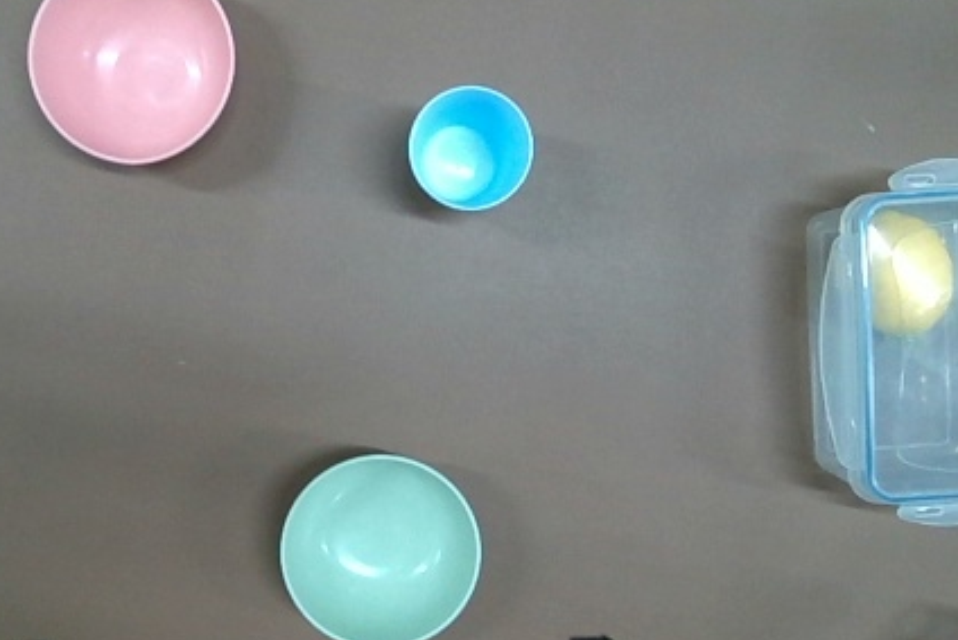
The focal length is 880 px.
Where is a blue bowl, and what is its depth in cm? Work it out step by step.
Location: (468, 148)
Endpoints: (410, 148), (532, 148)
Apparent size = 532 − 410 = 122 px
Physical size ≈ 8.1 cm
Depth = focal length × physical size / apparent size = 880 × 8.1 / 122 = 58.4 cm
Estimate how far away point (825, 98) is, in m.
0.62
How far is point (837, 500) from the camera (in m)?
0.64
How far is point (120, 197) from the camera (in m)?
0.62
